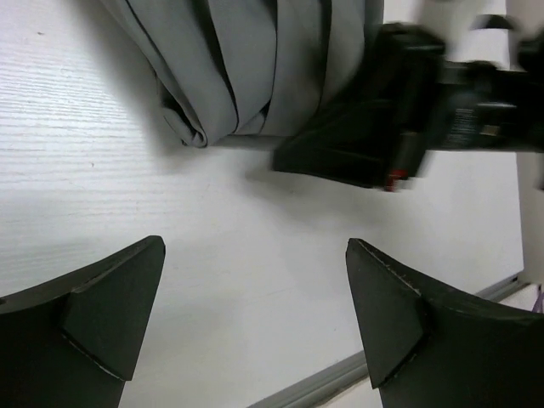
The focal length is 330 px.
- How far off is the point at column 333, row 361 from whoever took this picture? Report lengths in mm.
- ~346 millimeters
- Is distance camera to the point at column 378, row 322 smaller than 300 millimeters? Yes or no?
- yes
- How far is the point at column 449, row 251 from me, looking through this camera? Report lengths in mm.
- ~489 millimeters
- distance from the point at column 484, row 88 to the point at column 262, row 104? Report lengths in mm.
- ~150 millimeters
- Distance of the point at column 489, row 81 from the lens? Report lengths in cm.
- ~21.0 centimeters
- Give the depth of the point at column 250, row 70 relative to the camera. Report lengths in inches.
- ~9.4 inches
